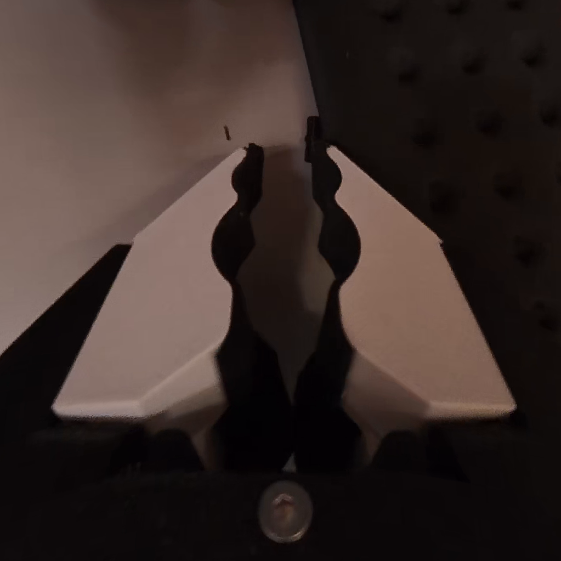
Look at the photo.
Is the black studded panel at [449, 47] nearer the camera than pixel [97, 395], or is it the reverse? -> Looking at the black studded panel at [449, 47] and pixel [97, 395], the camera sits closer to pixel [97, 395].
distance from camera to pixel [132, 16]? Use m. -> The depth at pixel [132, 16] is 0.144 meters.
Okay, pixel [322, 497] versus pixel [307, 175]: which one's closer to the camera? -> Of pixel [322, 497] and pixel [307, 175], the camera is closer to pixel [322, 497].
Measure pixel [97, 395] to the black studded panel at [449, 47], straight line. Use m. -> Pixel [97, 395] and the black studded panel at [449, 47] sit about 0.142 meters from each other.
